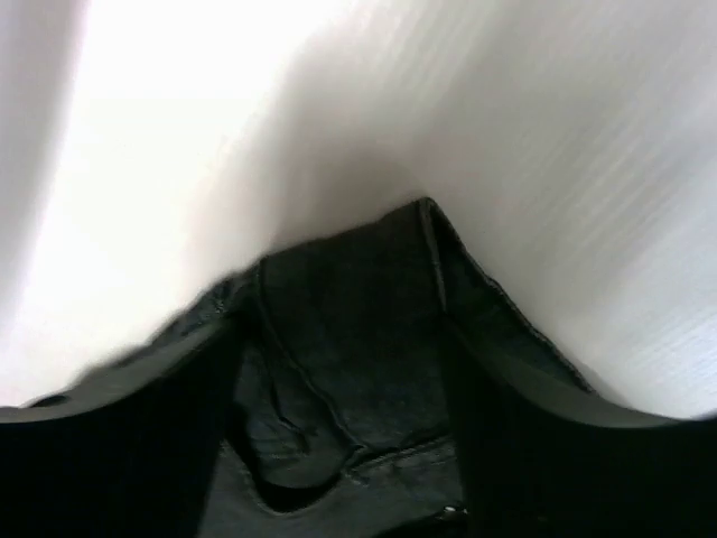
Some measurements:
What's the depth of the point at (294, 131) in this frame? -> 0.117 meters
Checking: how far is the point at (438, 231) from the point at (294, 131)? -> 0.049 meters
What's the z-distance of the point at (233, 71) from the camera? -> 0.109 meters
